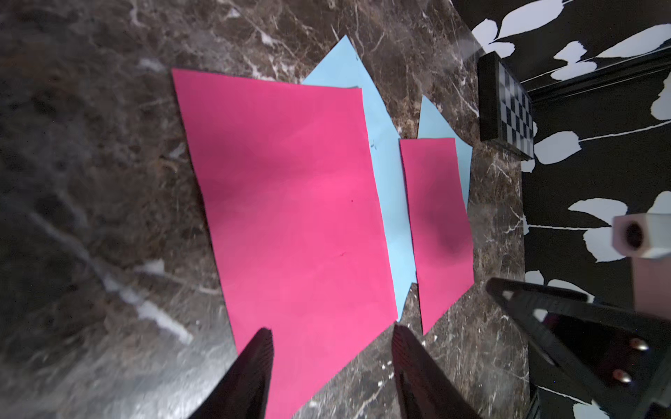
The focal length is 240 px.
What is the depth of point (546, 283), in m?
0.62
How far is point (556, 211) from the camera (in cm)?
61.9
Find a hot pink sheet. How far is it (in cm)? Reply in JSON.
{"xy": [278, 138], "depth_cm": 16.0}
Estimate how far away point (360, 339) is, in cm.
20.2
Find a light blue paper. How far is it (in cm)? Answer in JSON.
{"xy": [341, 70], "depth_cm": 20.1}
